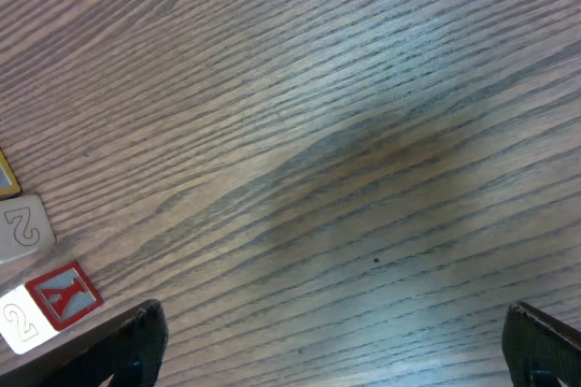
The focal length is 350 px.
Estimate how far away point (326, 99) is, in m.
0.156
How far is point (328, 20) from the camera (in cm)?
14.9
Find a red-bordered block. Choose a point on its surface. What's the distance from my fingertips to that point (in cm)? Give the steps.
Where the fingertips would meet: at (331, 319), depth: about 9.5 cm
Red-bordered block: at (67, 297), depth: about 18.2 cm
Forward = object depth - fingertip depth = 18.2 - 9.5 = 8.7 cm
Right of the fingertips: about -14.0 cm
Down from the fingertips: about 2.1 cm
Distance = sqrt(forward^2 + right^2 + down^2) = sqrt(8.7^2 + (-14.0)^2 + 2.1^2) = 16.6 cm
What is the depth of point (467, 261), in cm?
15.9
